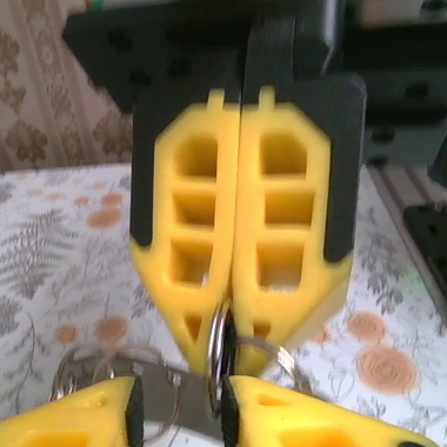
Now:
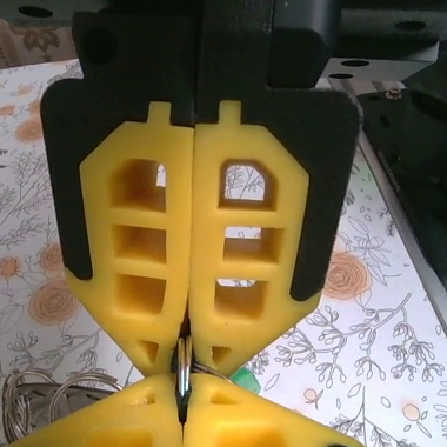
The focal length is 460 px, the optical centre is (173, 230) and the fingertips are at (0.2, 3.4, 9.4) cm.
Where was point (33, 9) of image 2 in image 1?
[139, 76]
